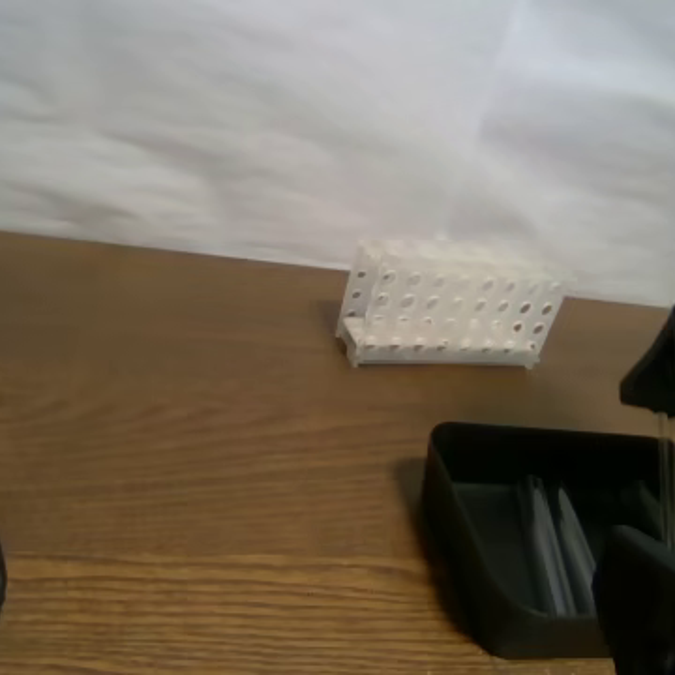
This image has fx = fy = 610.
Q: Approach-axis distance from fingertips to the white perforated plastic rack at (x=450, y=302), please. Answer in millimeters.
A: 391 millimeters
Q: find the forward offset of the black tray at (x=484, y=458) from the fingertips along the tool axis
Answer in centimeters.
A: 24.4 centimeters
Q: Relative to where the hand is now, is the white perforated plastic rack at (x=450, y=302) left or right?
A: right
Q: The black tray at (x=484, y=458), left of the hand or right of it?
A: right
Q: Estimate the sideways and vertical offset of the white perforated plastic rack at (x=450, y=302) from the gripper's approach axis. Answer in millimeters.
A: right 102 millimeters, then down 120 millimeters
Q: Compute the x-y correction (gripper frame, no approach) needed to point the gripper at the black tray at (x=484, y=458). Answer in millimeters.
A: right 104 millimeters, then down 164 millimeters
